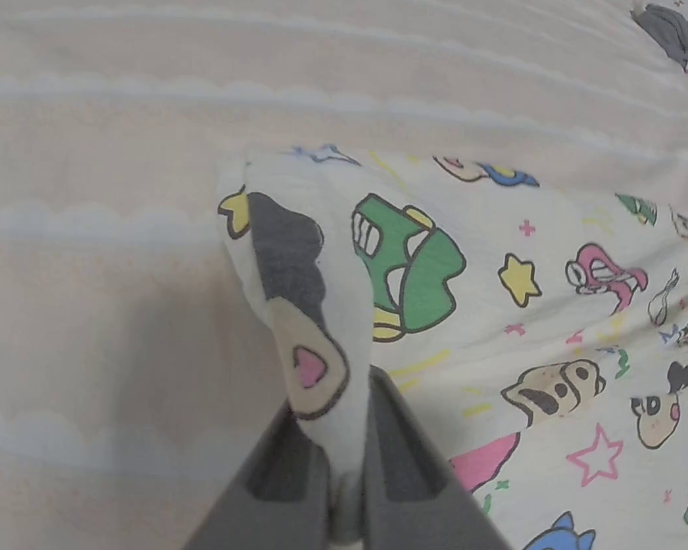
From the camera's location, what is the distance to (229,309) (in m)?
0.116

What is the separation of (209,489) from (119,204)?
106 mm

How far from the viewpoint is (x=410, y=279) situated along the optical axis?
0.113 m

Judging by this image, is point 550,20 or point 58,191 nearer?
point 58,191

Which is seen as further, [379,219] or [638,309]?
[638,309]

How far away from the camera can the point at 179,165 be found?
13.0cm

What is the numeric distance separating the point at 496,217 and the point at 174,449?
142mm

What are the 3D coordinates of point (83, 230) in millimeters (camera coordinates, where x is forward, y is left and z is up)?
(111, 100, 12)

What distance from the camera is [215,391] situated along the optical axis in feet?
0.346

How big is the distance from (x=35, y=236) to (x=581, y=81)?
40.7cm

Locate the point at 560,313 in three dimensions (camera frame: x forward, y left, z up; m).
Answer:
(0.126, -0.087, -0.019)

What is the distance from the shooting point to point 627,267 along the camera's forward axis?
0.471 feet

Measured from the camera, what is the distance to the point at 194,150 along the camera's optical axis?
134mm

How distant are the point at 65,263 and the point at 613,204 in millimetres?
258

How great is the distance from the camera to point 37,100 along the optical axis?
0.122 metres

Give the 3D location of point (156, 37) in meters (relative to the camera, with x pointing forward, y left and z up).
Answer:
(0.152, 0.113, 0.134)

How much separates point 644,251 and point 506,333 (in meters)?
0.114

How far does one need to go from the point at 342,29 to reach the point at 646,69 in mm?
474

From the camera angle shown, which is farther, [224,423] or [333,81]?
[333,81]

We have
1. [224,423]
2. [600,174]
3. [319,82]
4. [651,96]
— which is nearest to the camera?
[224,423]

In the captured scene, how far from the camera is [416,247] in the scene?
0.376 ft

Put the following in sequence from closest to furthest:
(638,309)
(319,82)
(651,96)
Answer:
(638,309), (319,82), (651,96)

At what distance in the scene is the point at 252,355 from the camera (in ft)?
0.365
